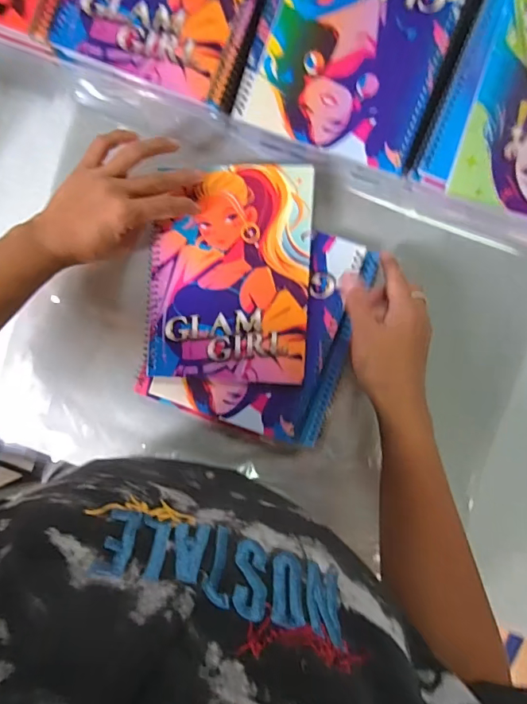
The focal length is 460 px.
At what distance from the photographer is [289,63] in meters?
0.385

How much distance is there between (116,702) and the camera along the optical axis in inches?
6.46

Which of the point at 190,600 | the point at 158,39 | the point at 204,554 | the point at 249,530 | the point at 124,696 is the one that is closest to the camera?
the point at 124,696

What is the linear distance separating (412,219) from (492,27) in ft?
0.558

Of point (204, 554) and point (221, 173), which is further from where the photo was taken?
point (221, 173)

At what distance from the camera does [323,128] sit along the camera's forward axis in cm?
39.5

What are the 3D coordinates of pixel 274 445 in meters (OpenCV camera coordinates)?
(0.009, 0.090, 0.454)

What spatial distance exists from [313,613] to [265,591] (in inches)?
1.01

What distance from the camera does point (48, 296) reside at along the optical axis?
1.411 feet

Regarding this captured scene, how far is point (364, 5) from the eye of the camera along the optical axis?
38.6 cm

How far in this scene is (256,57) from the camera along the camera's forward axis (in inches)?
15.13

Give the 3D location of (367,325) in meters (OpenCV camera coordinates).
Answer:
(0.082, -0.022, 0.374)

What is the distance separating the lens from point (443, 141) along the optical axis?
1.340 feet

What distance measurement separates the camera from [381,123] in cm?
39.8

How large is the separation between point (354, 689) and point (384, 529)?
0.180m

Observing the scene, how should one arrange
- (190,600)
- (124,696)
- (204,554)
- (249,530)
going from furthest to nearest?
(249,530) > (204,554) > (190,600) > (124,696)

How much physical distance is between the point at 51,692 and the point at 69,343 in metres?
0.334

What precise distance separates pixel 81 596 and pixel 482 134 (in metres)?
0.452

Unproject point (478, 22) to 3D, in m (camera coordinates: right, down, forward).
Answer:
(0.187, -0.290, 0.401)

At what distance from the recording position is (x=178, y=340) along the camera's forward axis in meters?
0.421

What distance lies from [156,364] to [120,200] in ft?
0.498

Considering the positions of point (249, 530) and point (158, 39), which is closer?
point (249, 530)

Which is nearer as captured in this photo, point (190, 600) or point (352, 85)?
point (190, 600)
